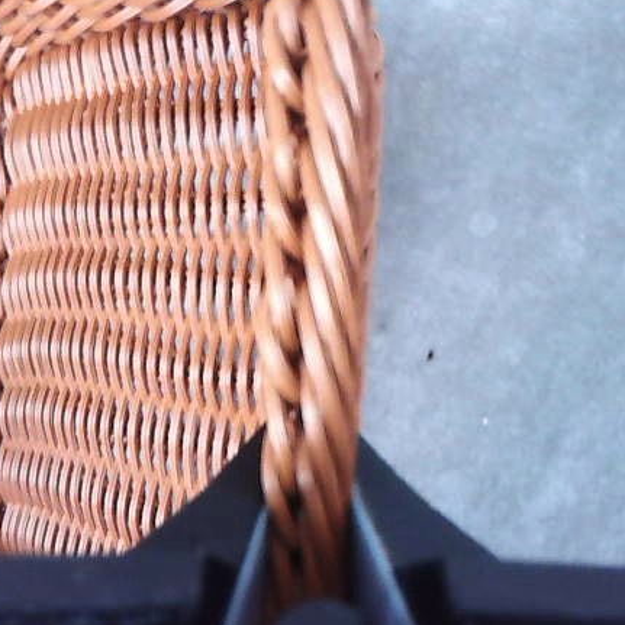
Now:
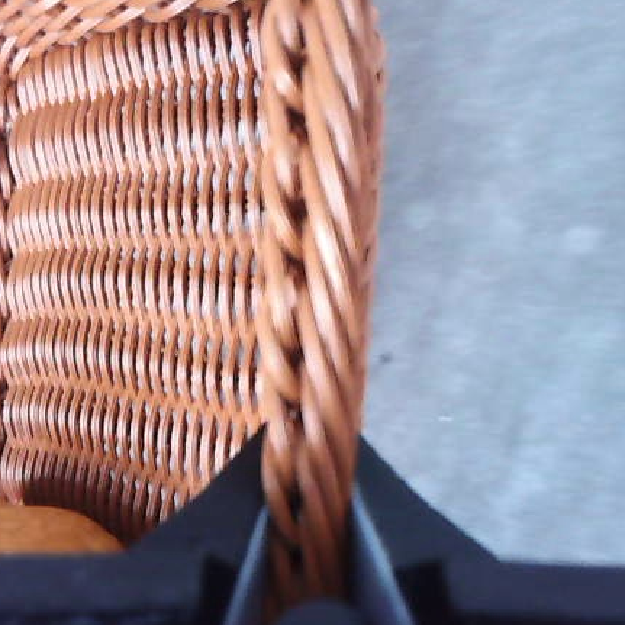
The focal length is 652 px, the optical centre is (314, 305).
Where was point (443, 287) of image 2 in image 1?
[499, 297]
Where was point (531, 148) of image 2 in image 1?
[604, 179]
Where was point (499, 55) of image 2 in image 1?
[583, 88]
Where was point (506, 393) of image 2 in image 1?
[550, 405]
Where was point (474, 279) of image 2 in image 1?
[532, 293]
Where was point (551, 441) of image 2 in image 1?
[588, 455]
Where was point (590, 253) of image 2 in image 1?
out of view
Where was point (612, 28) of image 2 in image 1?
out of view
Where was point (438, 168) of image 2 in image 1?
[509, 183]
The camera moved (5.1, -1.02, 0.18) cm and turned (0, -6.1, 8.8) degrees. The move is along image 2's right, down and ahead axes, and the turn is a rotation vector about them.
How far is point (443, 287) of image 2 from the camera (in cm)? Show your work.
Same point in image 1: (499, 297)
Lens distortion: small
Corrected for the turn = (499, 297) rotated by (0, 6.1, -8.8) degrees = (573, 262)
Shift in x = 573 - 443 = 130 px
Pixels from centre = 573 - 314 = 259 px
Depth = (focal length * move right - pixels from centre * move ahead) / shift = (652 * 5.1 - 259 * 0.18) / 130 = (3325.2 - 46.62) / 130 = 3278.58 / 130 = 25.2 cm
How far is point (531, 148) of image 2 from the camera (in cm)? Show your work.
Same point in image 1: (604, 179)
Lens distortion: small
Corrected for the turn = (604, 179) rotated by (0, 6.1, -8.8) degrees = (667, 121)
Shift in x = 667 - 531 = 136 px
Pixels from centre = 667 - 314 = 353 px
Depth = (focal length * move right - pixels from centre * move ahead) / shift = (652 * 5.1 - 353 * 0.18) / 136 = (3325.2 - 63.54) / 136 = 3261.66 / 136 = 24.0 cm
